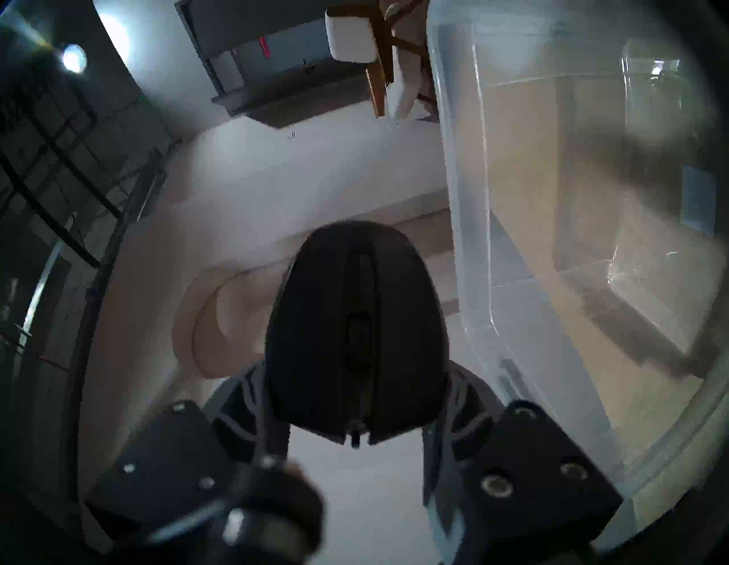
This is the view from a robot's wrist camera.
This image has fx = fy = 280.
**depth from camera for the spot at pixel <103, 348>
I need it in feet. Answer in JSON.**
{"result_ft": 5}

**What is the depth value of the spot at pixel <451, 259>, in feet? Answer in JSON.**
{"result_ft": 5}

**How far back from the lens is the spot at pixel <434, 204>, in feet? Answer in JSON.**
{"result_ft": 6}

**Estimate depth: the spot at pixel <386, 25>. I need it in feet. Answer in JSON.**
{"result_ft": 5}

